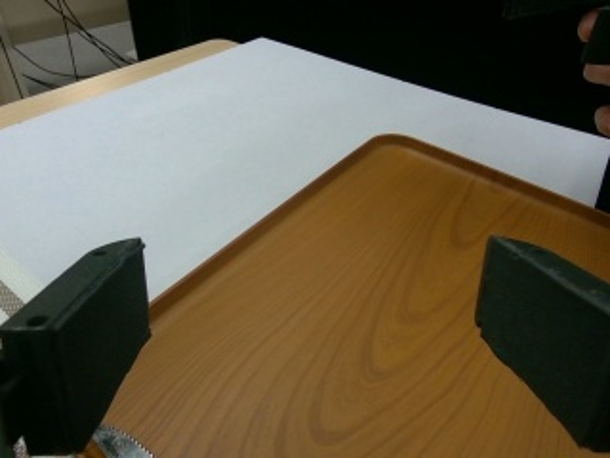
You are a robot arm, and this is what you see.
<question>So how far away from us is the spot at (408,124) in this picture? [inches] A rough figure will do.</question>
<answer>Estimated at 19 in.</answer>
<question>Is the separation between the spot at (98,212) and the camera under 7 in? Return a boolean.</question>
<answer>False</answer>
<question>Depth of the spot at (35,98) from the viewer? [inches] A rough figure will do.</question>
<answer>About 19 in from the camera.</answer>
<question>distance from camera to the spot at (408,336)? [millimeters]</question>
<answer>255 mm, roughly.</answer>
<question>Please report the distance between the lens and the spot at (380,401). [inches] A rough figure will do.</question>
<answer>It's about 9 in away.</answer>
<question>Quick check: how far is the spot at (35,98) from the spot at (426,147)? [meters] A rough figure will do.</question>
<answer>Looks like 0.47 m.</answer>
